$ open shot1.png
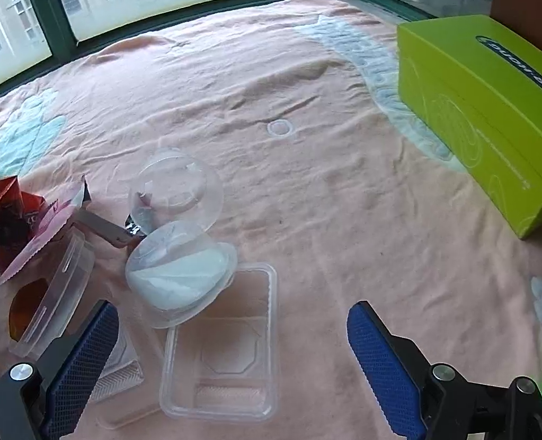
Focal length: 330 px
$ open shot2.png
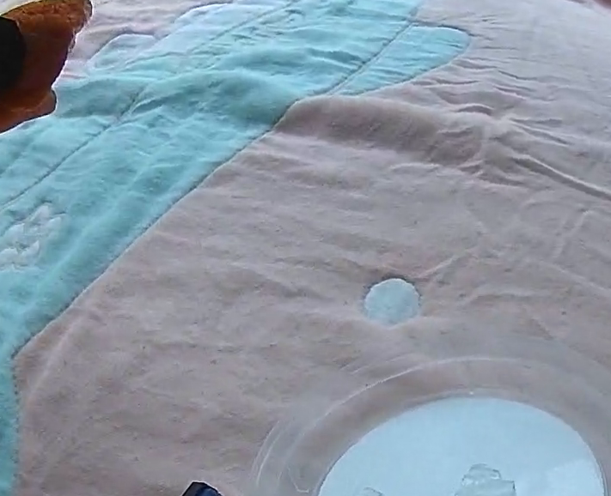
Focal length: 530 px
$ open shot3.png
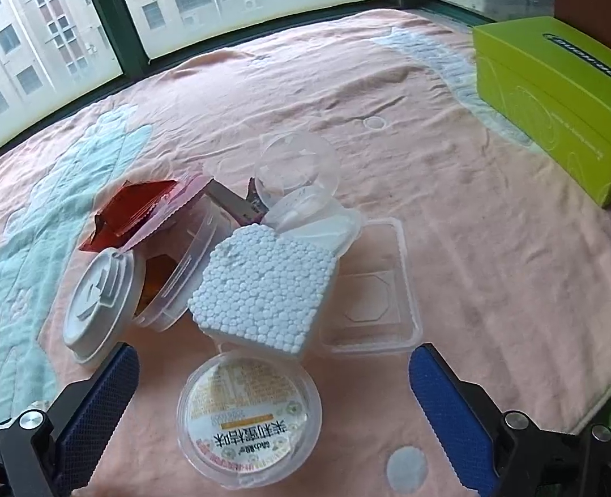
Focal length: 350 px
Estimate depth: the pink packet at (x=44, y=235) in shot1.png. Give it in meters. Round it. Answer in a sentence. The depth is 0.15 m.
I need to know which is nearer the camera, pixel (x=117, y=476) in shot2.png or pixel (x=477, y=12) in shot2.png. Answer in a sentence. Pixel (x=117, y=476) in shot2.png is closer to the camera.
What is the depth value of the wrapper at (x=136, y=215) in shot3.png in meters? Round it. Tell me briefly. Somewhere near 0.22 m.
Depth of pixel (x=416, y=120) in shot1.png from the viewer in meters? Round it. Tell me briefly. Close to 0.30 m.
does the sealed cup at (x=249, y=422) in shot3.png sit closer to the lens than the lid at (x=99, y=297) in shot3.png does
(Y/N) Y
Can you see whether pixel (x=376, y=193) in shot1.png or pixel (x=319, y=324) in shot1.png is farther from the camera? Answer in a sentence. Pixel (x=376, y=193) in shot1.png is further.
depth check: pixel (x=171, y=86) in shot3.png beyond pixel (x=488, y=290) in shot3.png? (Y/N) Y
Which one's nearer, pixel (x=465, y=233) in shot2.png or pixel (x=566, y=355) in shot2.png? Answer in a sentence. Pretty sure it's pixel (x=566, y=355) in shot2.png.
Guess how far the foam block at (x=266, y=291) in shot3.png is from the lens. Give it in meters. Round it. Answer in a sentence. It's roughly 0.16 m from the lens.
